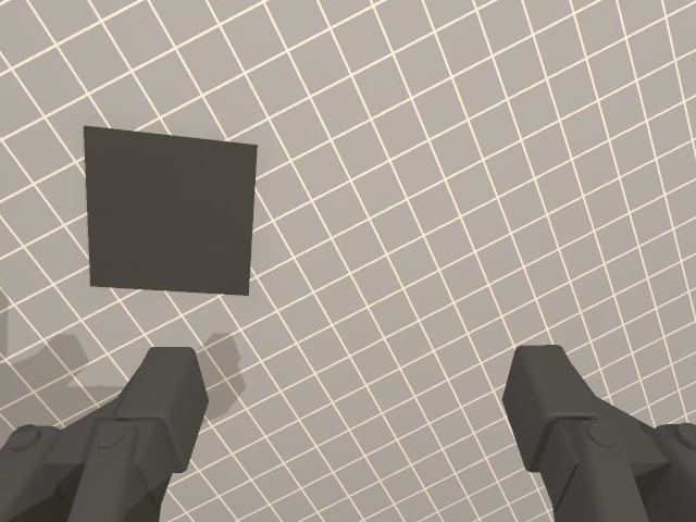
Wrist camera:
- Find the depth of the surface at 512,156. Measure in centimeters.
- 26.1 centimeters
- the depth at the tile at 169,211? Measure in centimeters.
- 24.2 centimeters
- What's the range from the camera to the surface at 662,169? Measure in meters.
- 0.276 meters
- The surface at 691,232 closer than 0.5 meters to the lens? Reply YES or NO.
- YES
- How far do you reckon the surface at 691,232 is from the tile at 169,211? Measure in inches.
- 12.7 inches
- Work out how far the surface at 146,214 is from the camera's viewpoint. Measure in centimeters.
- 24.1 centimeters
